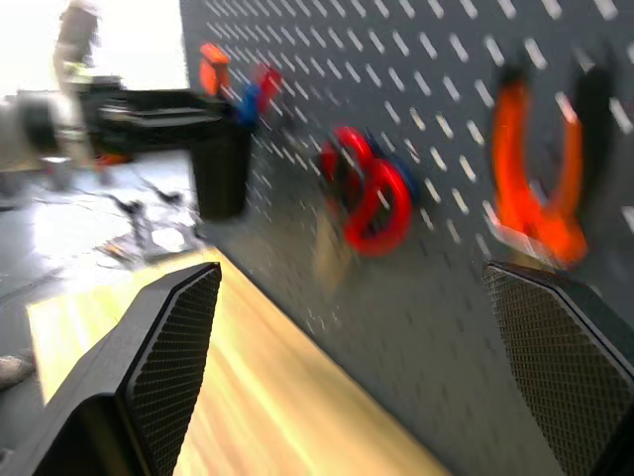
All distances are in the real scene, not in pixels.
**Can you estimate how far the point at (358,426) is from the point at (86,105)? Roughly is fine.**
36 centimetres

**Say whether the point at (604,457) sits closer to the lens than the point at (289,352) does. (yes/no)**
yes

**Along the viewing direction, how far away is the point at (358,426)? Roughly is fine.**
38 centimetres

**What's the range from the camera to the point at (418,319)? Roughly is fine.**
30 centimetres

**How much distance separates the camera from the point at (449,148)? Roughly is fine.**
22 centimetres

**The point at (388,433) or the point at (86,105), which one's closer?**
the point at (86,105)

